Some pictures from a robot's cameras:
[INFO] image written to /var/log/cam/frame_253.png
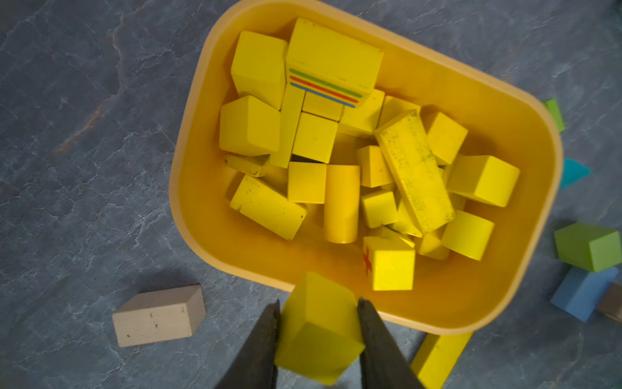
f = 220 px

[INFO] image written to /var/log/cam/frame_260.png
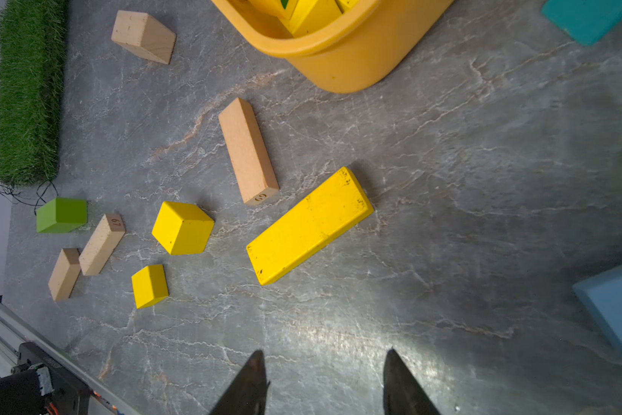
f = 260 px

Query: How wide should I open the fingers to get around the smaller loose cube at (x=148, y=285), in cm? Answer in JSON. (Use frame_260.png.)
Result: {"value_cm": 3.3}
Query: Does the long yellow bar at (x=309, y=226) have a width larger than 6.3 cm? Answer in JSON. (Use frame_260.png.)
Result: {"value": false}
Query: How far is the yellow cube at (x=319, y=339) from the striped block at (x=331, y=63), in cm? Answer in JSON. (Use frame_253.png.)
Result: {"value_cm": 13.6}
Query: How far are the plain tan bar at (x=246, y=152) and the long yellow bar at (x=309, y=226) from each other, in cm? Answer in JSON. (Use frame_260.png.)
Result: {"value_cm": 7.4}
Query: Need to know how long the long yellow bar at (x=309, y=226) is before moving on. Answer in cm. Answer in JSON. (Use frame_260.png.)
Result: {"value_cm": 9.0}
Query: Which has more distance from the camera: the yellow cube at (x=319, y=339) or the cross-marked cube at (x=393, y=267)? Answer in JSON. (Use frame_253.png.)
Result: {"value": "cross-marked cube"}
